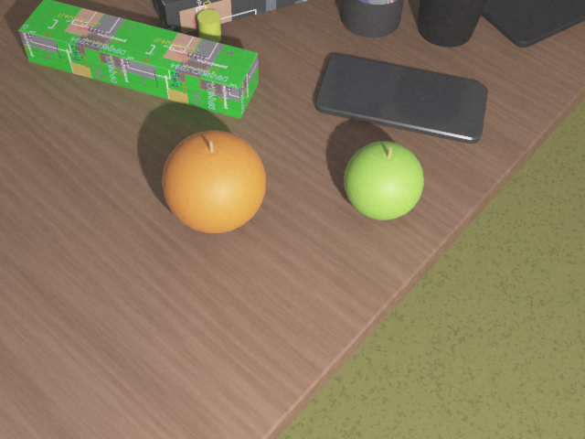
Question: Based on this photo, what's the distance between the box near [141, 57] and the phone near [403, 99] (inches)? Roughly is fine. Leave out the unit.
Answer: 9

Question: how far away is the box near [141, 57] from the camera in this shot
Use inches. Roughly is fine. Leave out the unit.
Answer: 25

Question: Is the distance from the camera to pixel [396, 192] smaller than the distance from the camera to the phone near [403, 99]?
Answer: Yes.

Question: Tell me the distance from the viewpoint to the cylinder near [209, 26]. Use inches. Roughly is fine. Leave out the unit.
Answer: 27

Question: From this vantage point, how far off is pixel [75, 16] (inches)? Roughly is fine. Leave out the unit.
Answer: 26

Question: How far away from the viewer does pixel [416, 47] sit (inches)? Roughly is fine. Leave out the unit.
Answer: 28

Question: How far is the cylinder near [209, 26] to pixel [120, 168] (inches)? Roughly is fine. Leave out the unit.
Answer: 7

